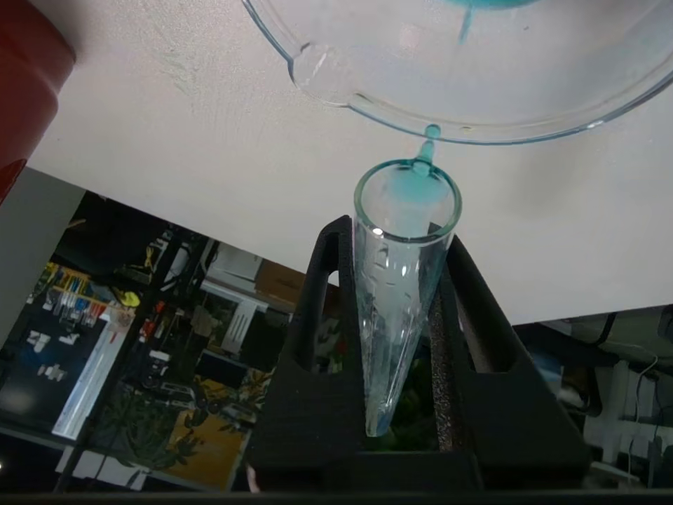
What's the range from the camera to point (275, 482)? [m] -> 0.070 meters
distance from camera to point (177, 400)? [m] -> 2.563 meters
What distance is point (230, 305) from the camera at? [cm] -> 284.4 centimeters
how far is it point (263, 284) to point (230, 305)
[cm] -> 45.8 centimeters
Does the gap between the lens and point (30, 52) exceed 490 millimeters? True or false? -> false
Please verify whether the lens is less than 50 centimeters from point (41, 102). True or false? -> true
